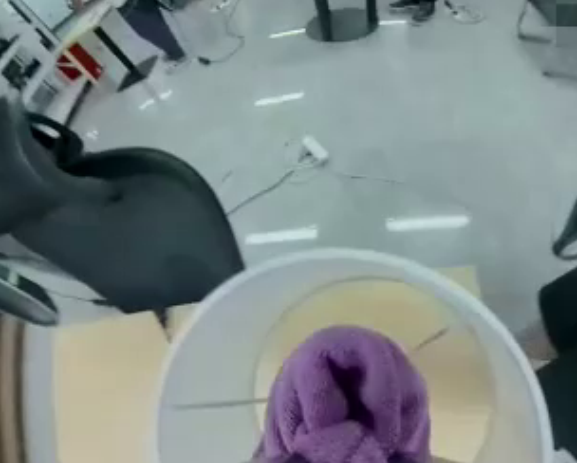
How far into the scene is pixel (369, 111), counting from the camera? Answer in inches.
63.8 inches

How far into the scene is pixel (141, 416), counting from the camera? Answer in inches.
18.5 inches

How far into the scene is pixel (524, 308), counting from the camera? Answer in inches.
37.9 inches

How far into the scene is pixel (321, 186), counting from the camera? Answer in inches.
58.2 inches

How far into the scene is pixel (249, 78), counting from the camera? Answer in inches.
79.8 inches

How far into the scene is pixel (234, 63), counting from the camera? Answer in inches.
85.4 inches

